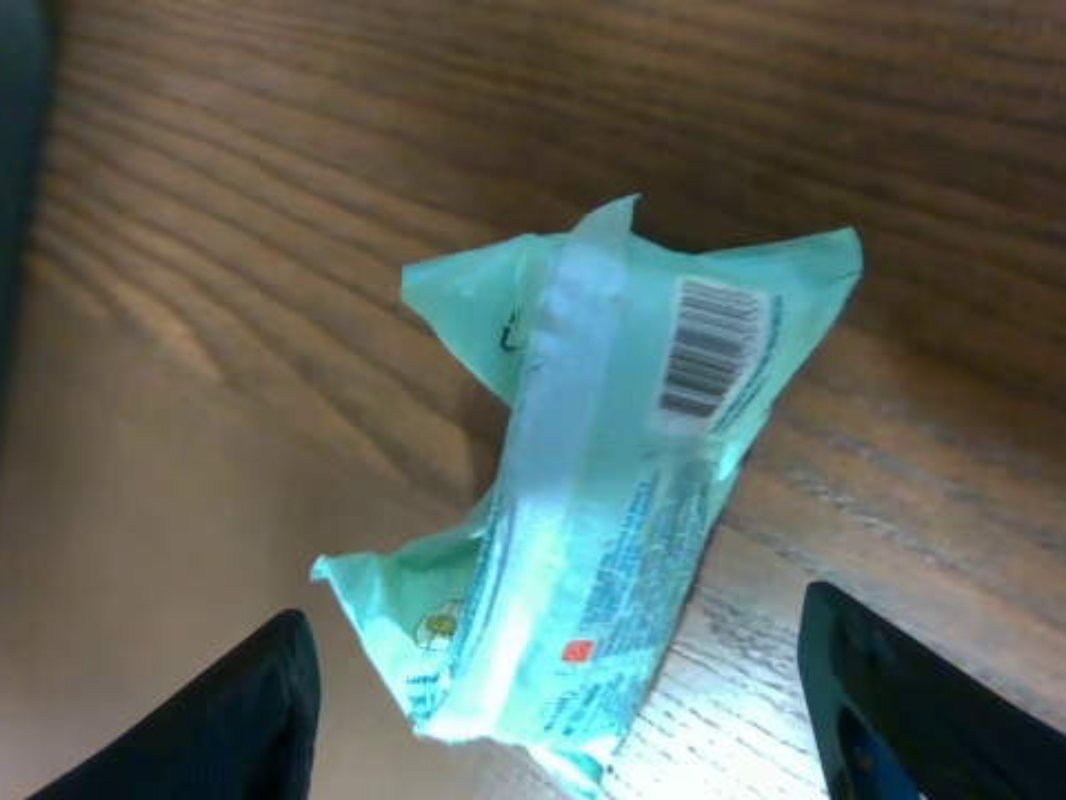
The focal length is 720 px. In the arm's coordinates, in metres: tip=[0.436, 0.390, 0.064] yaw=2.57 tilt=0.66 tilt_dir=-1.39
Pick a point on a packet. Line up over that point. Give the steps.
Packet: at (640, 343)
Going straight down, the gripper lands at: (636, 601)
Error right in the image: about 0.005 m
Error up in the image: about 0.045 m
Image right, in the arm's axes = (cos(yaw), sin(yaw)) = (cos(2.57), sin(2.57)) = (-0.841, 0.541)
Image up, in the arm's axes = (-sin(yaw), cos(yaw)) = (-0.541, -0.841)
Move = error right * image right + error up * image up = 0.005 * (-0.841, 0.541) + 0.045 * (-0.541, -0.841) = (-0.029, -0.035) m
New position = tip + move = (0.436, 0.390) + (-0.029, -0.035) = (0.407, 0.355) m
Distance to move = sqrt((-0.029)^2 + (-0.035)^2) = 0.045 m
Lined up before moving (within 0.02 m)? 0.045 >= 0.02, so no
